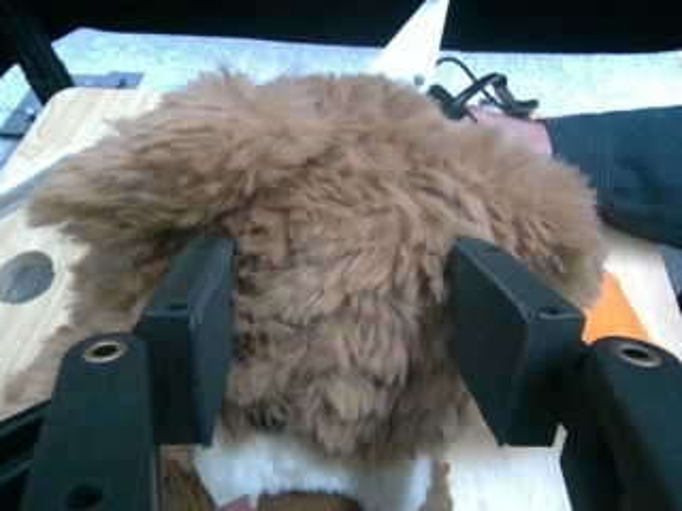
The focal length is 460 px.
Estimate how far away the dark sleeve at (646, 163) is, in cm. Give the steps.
Actual size ≈ 9.5 cm
Edge pixels: (646, 109), (646, 237)
Apparent size = 237 - 109 = 128 px
Distance = focal length * actual size / apparent size = 460 * 9.5 / 128 = 34.1 cm
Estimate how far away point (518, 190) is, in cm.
10.7
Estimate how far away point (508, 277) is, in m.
0.082
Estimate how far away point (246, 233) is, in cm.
10.0
